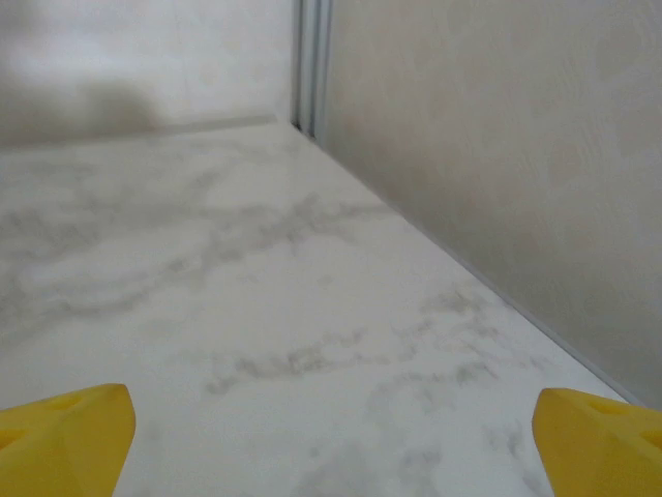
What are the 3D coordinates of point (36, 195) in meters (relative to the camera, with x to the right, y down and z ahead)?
(-0.244, -0.047, 0.334)

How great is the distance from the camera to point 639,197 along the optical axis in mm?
244

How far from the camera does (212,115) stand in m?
0.504

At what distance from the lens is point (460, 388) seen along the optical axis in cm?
22.3

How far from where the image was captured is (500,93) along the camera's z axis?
308mm

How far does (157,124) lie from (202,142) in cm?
7.1

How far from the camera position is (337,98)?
50.4 centimetres

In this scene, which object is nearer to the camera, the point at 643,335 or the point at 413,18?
the point at 643,335

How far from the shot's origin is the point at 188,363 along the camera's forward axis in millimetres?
219

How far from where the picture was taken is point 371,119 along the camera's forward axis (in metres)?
0.453

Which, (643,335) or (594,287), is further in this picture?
(594,287)

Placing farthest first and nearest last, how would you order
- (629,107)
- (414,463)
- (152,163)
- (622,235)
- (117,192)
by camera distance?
(152,163)
(117,192)
(622,235)
(629,107)
(414,463)

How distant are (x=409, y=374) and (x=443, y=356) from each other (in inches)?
1.05

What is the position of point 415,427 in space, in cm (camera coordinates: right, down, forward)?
(4.2, 8.7, 20.2)

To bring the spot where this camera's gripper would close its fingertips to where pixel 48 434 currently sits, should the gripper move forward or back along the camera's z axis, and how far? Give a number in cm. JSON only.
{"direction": "back", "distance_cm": 2.5}

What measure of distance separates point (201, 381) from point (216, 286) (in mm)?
74

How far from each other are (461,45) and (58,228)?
345 millimetres

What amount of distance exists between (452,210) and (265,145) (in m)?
0.219

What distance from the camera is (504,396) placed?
222 mm

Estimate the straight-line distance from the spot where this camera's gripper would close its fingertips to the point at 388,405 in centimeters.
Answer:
12.9

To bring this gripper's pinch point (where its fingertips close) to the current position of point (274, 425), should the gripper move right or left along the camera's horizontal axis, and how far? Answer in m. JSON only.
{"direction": "left", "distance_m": 0.028}

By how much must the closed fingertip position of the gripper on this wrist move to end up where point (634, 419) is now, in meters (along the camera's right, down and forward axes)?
(0.054, -0.006, -0.020)

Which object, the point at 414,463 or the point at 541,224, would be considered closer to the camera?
the point at 414,463

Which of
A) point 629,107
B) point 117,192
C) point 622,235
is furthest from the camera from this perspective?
point 117,192

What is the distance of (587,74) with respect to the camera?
0.830 ft

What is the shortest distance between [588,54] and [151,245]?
317 millimetres

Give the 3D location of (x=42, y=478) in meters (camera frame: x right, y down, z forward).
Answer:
(-0.048, 0.038, 0.067)
